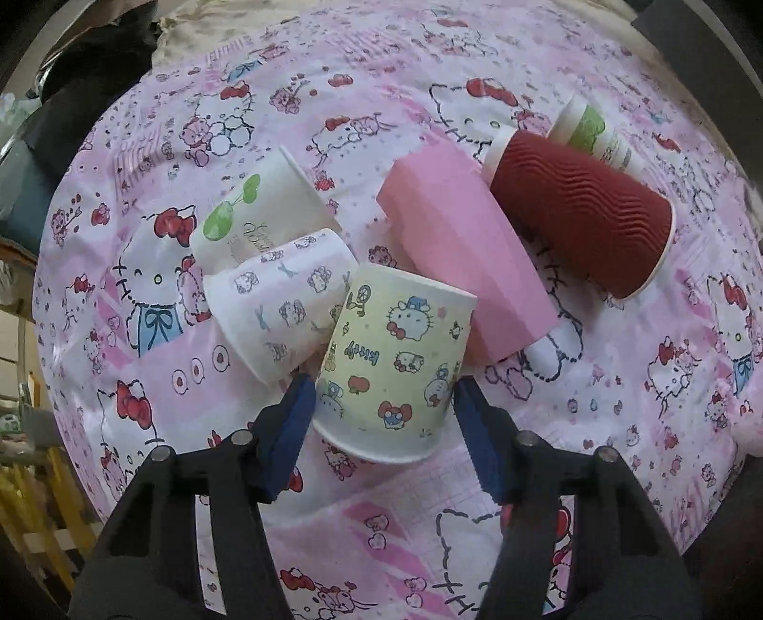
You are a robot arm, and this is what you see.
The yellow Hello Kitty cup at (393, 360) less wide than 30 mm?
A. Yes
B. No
B
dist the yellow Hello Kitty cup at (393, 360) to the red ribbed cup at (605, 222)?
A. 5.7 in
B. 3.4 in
A
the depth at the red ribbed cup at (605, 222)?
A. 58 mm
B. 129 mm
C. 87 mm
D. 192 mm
B
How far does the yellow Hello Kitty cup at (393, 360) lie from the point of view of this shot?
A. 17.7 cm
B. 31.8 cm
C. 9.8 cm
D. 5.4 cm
C
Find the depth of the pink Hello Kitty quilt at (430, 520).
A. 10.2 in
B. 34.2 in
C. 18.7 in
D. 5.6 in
D
